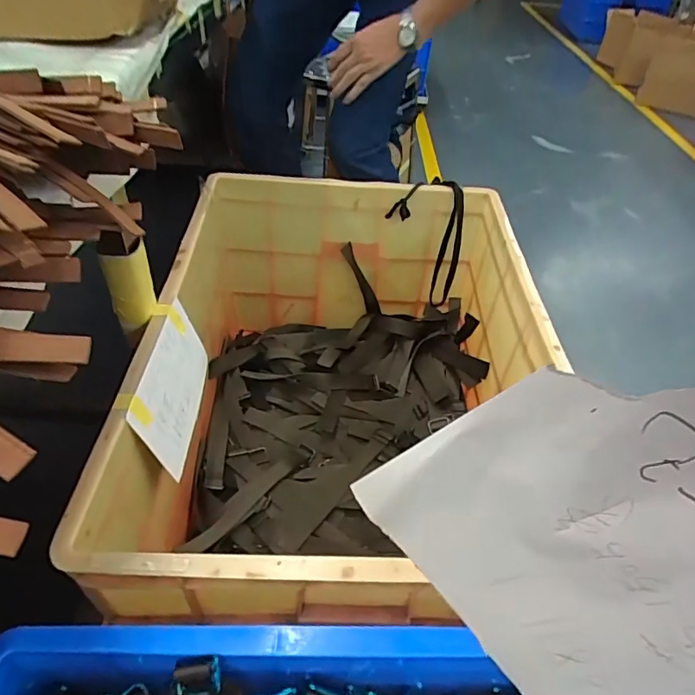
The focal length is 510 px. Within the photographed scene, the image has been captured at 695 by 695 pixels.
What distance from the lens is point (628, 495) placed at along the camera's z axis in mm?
344

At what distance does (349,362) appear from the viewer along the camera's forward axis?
1.157 meters

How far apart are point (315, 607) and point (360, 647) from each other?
165 mm

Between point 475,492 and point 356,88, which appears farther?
point 356,88

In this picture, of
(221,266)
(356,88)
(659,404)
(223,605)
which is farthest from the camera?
(221,266)

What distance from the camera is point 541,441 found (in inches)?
13.36

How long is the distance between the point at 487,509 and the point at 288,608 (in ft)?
1.228

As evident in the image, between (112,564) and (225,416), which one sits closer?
(112,564)

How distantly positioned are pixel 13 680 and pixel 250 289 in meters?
0.930

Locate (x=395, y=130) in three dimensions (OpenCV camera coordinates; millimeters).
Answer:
(137, -619, 1460)

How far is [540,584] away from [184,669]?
30.8 centimetres

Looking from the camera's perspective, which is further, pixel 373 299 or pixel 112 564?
pixel 373 299

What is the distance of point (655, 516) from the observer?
34.5 centimetres

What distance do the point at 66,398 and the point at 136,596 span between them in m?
0.412

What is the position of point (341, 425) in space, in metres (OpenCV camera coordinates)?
(-0.014, 0.165, 1.075)

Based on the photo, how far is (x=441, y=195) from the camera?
3.628 ft

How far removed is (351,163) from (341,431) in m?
0.602

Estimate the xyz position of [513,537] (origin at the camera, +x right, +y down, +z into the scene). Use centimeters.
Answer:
(12.1, 13.8, 37.0)

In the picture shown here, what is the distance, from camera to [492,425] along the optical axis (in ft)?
1.118

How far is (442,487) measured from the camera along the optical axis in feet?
1.194

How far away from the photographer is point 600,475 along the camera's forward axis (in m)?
0.341

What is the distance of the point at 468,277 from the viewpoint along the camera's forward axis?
124.7 cm

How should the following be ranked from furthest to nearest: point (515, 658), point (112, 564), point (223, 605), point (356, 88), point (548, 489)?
point (356, 88)
point (223, 605)
point (112, 564)
point (515, 658)
point (548, 489)
